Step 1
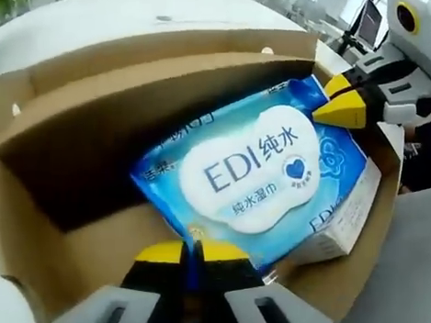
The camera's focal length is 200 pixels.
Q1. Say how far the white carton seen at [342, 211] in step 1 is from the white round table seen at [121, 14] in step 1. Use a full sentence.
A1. The distance of the white carton seen at [342, 211] in step 1 from the white round table seen at [121, 14] in step 1 is about 55.2 cm.

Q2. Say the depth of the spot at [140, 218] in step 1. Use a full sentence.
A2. From the lens, the spot at [140, 218] in step 1 is about 13.6 cm away.

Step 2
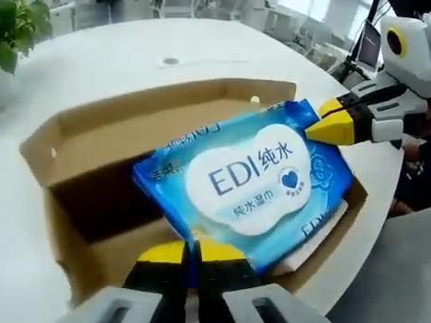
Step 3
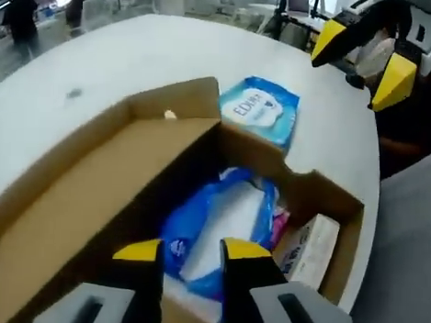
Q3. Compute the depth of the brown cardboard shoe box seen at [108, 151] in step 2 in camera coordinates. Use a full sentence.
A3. The brown cardboard shoe box seen at [108, 151] in step 2 has a depth from the camera of 15.9 cm.

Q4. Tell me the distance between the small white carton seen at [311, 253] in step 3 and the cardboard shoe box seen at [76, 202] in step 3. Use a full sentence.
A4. The segment joining the small white carton seen at [311, 253] in step 3 and the cardboard shoe box seen at [76, 202] in step 3 has a length of 19.4 cm.

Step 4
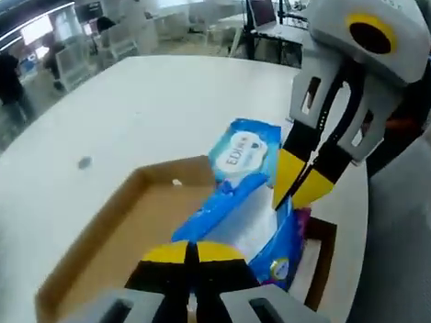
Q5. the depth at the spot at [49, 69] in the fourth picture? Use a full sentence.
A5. The z-distance from the camera to the spot at [49, 69] in the fourth picture is 158.1 cm.

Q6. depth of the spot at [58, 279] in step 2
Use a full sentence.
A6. The camera depth at the spot at [58, 279] in step 2 is 13.0 cm.

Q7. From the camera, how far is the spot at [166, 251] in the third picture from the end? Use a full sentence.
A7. The spot at [166, 251] in the third picture from the end appears at a camera distance of 9.1 cm.

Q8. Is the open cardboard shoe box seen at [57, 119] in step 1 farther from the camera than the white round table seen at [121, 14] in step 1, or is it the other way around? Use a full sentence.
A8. As for the open cardboard shoe box seen at [57, 119] in step 1 and the white round table seen at [121, 14] in step 1, the farther away is the white round table.

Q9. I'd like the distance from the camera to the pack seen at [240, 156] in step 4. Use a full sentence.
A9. The pack seen at [240, 156] in step 4 lies at roughly 32.8 cm from the camera.

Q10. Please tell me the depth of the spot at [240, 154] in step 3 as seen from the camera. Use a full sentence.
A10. The distance between the lens and the spot at [240, 154] in step 3 is 17.5 cm.

